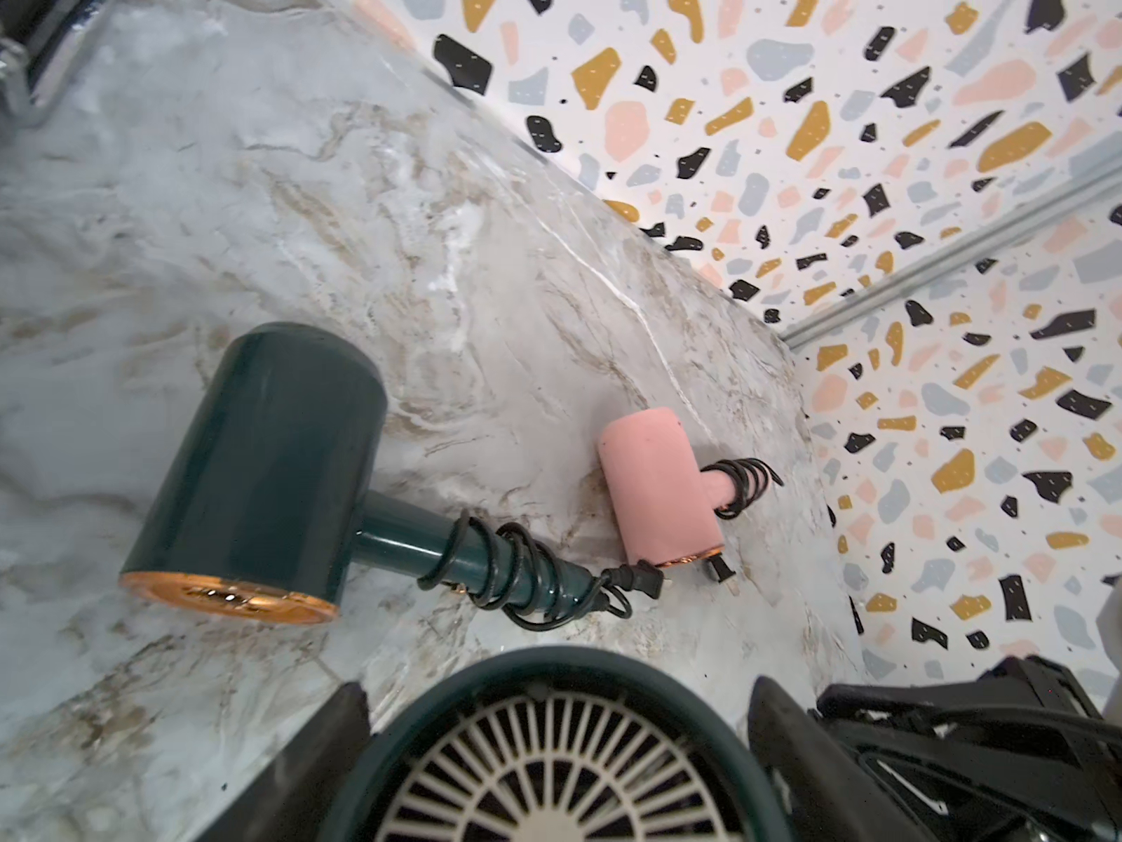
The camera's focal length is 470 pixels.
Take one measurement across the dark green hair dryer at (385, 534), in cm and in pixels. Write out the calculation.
Actual span ~ 21.6 cm
Endpoints: (184, 440), (569, 621)
Span in the image = sqrt((569 - 184)**2 + (621 - 440)**2) = 425 px
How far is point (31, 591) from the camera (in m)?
0.179
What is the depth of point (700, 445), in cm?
52.7
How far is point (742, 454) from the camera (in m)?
0.583
